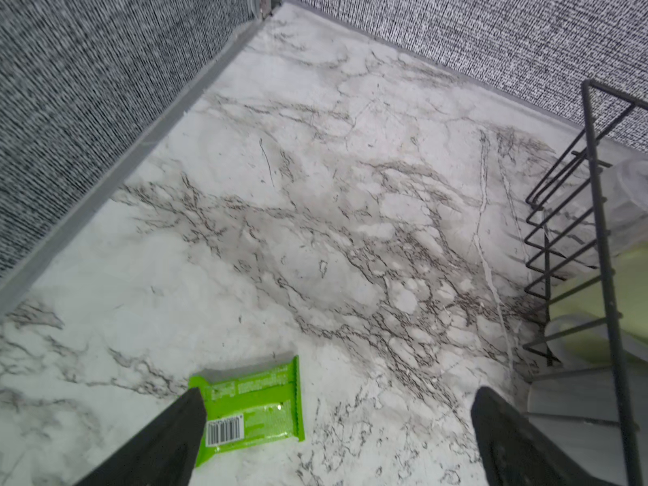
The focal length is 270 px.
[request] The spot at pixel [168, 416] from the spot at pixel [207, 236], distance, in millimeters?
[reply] 194 mm
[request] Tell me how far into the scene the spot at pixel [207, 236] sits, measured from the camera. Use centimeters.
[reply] 26 cm
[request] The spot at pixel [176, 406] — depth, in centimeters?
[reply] 9 cm
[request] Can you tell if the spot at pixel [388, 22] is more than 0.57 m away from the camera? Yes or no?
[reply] No
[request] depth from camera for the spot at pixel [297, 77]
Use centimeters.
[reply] 36 cm
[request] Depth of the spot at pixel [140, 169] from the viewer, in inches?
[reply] 11 in
